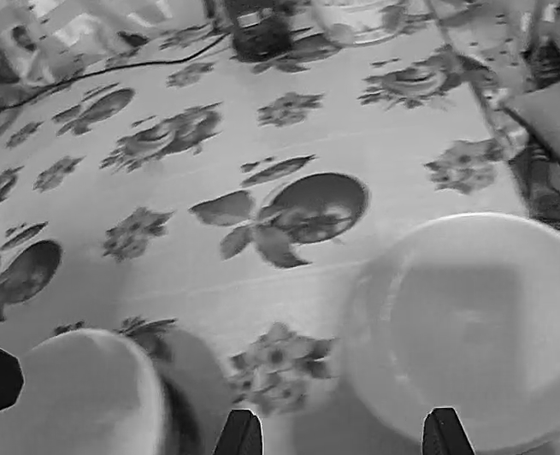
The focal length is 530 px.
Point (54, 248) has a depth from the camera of 414 mm.
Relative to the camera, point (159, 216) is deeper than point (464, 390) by 186 mm.
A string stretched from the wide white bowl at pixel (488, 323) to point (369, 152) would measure 183 mm.
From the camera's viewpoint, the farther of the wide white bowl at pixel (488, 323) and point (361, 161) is point (361, 161).
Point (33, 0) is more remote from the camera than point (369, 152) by 211 mm.
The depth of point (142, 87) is 588 mm.
